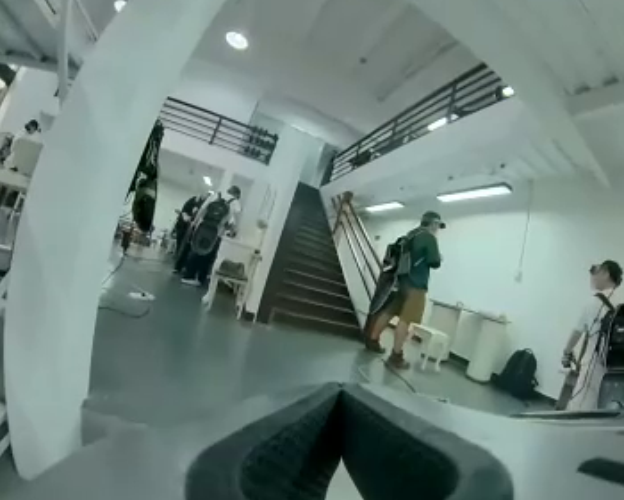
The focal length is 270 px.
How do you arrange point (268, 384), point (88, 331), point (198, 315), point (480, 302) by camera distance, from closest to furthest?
1. point (88, 331)
2. point (268, 384)
3. point (198, 315)
4. point (480, 302)

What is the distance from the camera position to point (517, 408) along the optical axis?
1.75 metres

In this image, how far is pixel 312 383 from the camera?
1.63 meters

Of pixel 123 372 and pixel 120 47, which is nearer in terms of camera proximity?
pixel 120 47

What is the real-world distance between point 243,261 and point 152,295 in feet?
3.29

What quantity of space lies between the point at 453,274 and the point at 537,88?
9.041 ft

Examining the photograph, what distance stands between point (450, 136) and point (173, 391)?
346.2 cm

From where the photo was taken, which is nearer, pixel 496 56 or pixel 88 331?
pixel 88 331

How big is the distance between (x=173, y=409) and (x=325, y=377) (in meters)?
1.07

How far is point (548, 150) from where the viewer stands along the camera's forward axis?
2.10 metres

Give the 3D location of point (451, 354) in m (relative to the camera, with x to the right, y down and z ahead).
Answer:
(1.869, 1.408, 3.190)

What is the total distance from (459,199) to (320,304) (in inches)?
97.21

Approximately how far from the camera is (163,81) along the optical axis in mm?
727

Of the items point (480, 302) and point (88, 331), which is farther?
point (480, 302)

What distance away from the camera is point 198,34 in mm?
811

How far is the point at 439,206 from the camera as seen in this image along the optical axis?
420.3cm

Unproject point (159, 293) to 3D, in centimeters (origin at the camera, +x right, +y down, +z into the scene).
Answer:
(-158.3, 44.4, 259.0)

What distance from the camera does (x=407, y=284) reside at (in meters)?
2.43

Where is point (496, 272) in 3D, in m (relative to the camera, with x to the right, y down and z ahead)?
(2.325, 0.274, 2.952)

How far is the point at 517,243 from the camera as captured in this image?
9.112ft

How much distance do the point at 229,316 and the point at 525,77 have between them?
3.14m

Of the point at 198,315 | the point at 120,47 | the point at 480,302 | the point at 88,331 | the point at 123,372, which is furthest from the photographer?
the point at 480,302

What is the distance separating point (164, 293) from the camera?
8.682ft
